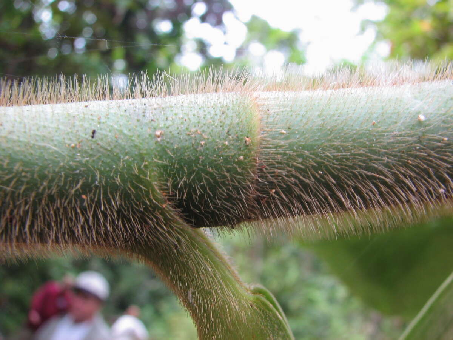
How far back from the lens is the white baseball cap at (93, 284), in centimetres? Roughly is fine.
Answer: Its depth is about 350 centimeters.
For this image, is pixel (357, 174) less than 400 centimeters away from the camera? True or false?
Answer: true
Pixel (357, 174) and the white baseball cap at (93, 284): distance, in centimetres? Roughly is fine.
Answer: Around 227 centimeters, point to point.
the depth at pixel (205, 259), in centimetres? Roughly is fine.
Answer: The camera is 168 centimeters from pixel (205, 259).
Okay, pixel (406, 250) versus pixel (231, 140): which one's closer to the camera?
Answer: Looks like pixel (231, 140).
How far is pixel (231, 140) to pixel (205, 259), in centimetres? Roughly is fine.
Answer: 35 centimeters or so.
